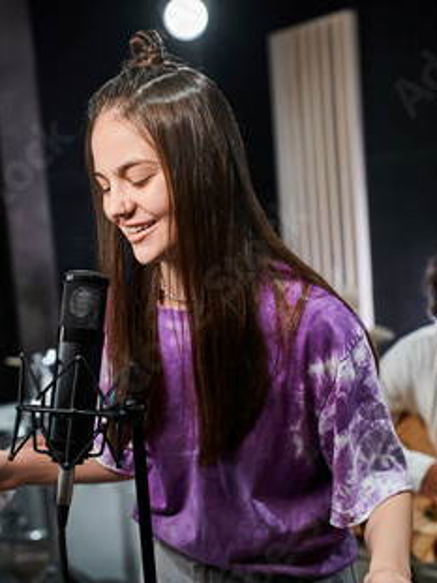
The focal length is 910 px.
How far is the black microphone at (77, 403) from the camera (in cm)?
121.0
